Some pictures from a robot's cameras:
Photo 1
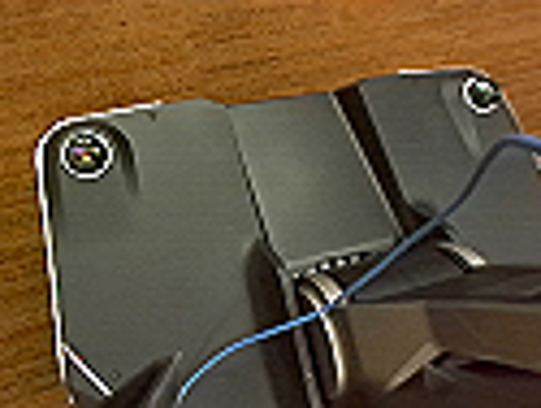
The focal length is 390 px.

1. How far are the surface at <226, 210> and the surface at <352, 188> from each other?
around 18.4 centimetres
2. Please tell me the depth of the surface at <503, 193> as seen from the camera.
around 57.1 centimetres
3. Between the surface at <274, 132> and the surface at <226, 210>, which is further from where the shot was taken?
the surface at <274, 132>
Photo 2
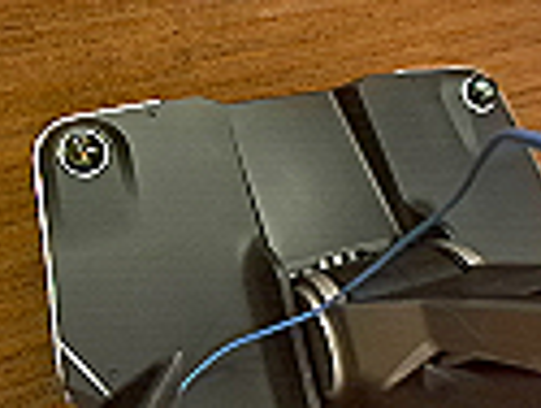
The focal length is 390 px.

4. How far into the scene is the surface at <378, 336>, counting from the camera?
around 32.0 centimetres
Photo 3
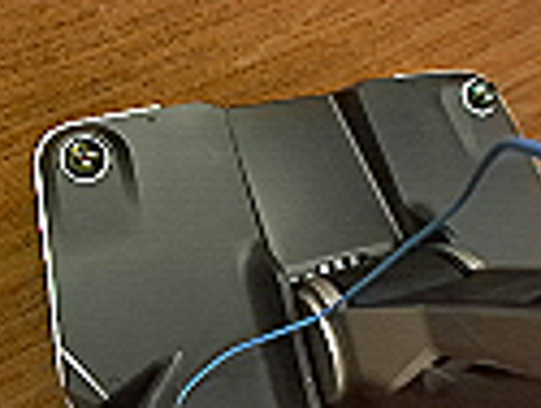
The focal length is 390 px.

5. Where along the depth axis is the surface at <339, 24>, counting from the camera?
around 91.1 centimetres
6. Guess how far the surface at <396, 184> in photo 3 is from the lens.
around 52.4 centimetres
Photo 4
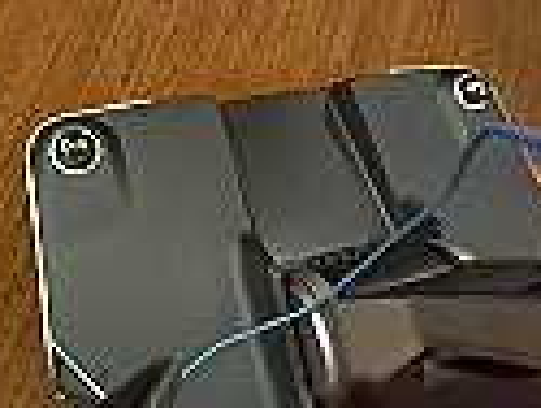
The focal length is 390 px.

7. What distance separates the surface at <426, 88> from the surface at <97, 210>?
around 47.8 centimetres
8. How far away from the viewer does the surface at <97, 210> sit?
around 41.2 centimetres
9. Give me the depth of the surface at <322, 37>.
around 89.3 centimetres
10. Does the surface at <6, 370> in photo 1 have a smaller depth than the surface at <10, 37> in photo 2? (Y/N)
Y
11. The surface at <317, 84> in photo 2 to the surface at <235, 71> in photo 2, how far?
around 18.1 centimetres
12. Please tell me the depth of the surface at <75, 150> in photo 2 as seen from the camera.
around 41.5 centimetres
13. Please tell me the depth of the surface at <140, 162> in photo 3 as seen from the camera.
around 44.0 centimetres
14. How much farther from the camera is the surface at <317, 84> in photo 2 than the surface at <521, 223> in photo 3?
28.8 centimetres
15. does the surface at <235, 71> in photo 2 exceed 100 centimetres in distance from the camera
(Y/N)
N
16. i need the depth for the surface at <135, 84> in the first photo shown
around 74.2 centimetres
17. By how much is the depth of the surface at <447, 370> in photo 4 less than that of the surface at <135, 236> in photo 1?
13.5 centimetres
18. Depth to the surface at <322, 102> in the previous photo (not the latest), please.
around 57.7 centimetres
